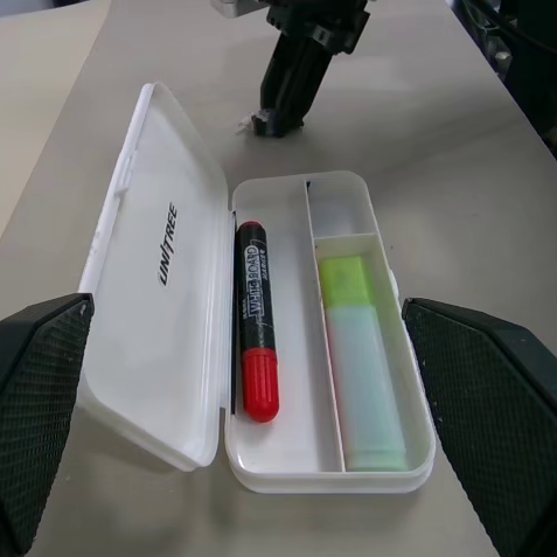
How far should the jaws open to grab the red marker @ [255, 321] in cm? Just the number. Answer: 1.8
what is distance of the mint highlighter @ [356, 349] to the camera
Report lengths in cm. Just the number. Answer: 22.2
